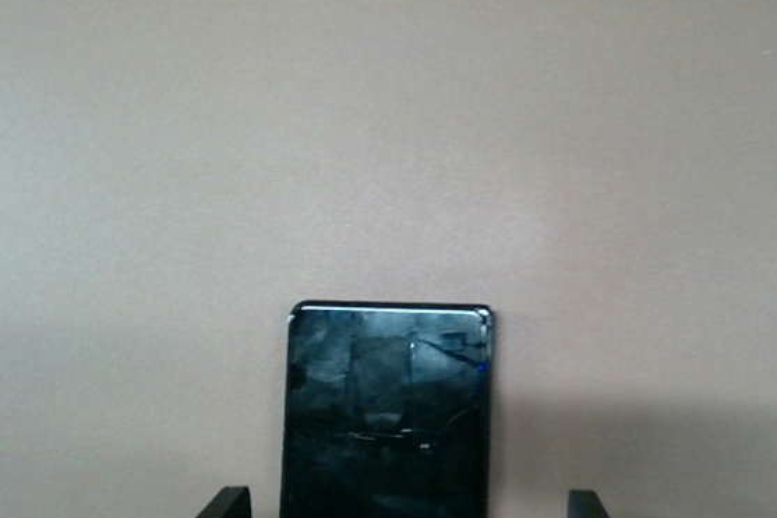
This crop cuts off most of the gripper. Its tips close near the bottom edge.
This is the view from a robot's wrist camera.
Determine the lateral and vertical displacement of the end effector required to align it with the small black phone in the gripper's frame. Left by 1.1 centimeters; up by 0.9 centimeters.
